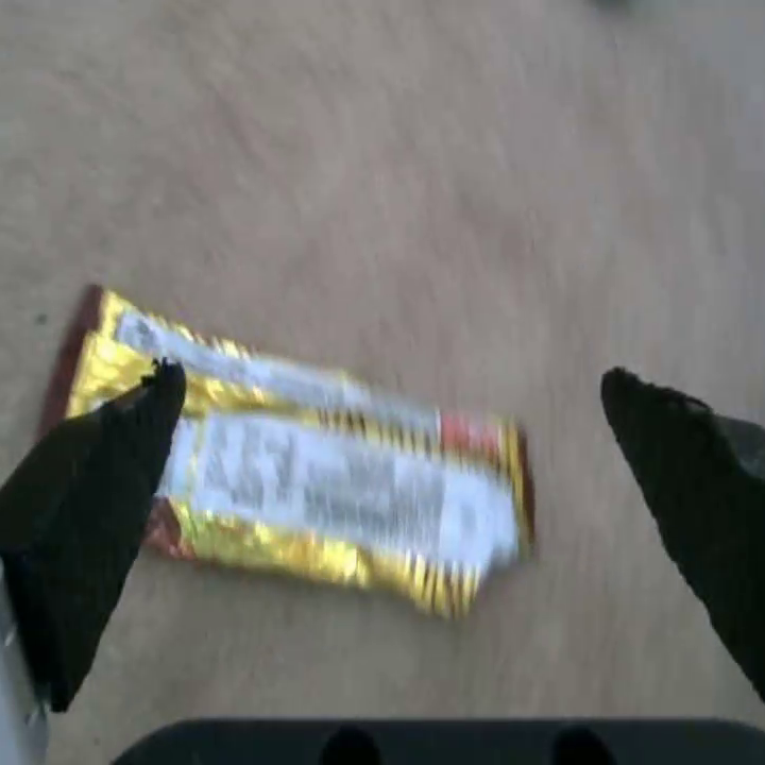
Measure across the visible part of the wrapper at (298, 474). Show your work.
Real size ≈ 21.2 cm
Opposite edges: (51, 394), (526, 549)
Apparent size = √((526 − 51)² + (549 − 394)²) = 500 px
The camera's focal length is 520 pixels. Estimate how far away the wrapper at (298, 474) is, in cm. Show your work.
Distance from the camera = focal length × real size / apparent size = 520 × 21.2 / 500 = 22.0 cm
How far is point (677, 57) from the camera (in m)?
0.45
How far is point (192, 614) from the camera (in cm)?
19.6
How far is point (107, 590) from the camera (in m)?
0.09
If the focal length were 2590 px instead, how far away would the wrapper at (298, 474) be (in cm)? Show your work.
Distance from the camera = focal length × real size / apparent size = 2590 × 21.2 / 500 = 109.8 cm
